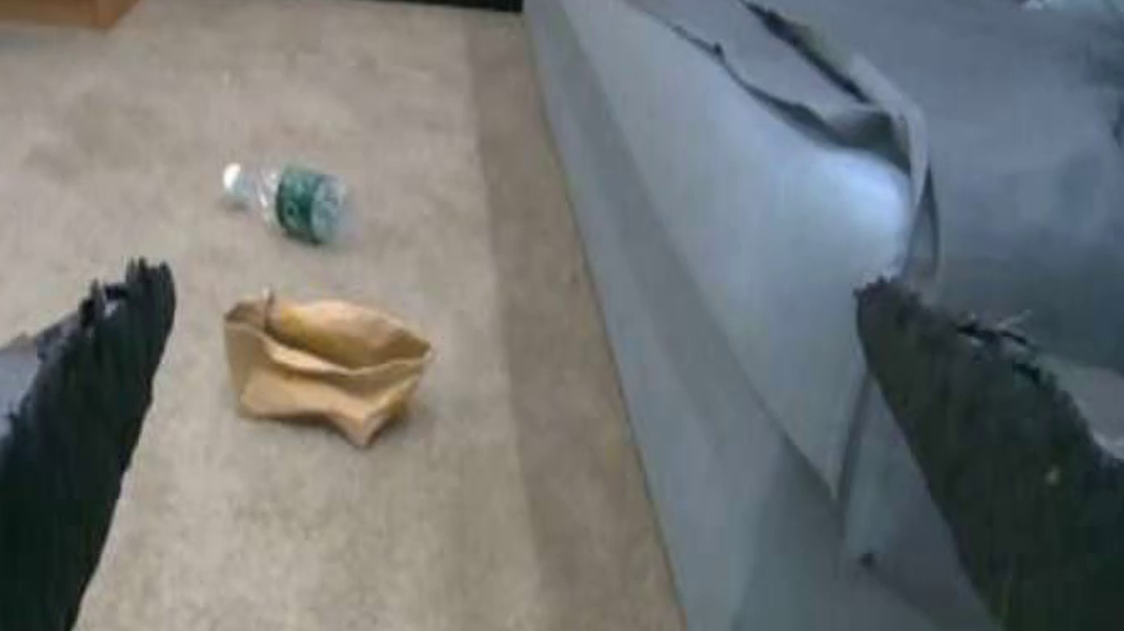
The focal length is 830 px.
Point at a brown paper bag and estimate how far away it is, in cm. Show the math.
Position in the image: (334, 361)
Endpoints: (225, 337), (412, 392)
Span in pixels = √((412 − 225)² + (392 − 337)²) = 195 px
Physical span ≈ 17.0 cm
Distance from the camera = focal length × physical span / span in pixels = 830 × 17.0 / 195 = 72.4 cm
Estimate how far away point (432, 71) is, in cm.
151.7
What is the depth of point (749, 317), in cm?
48.6
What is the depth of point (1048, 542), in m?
0.087
